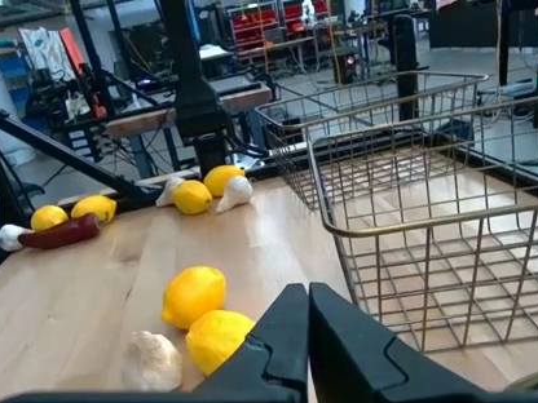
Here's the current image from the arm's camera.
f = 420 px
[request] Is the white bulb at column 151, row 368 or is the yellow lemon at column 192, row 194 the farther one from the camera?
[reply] the yellow lemon
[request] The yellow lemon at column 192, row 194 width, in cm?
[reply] 5.5 centimetres wide.
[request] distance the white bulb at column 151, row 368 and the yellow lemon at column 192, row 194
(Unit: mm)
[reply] My estimate is 362 millimetres.
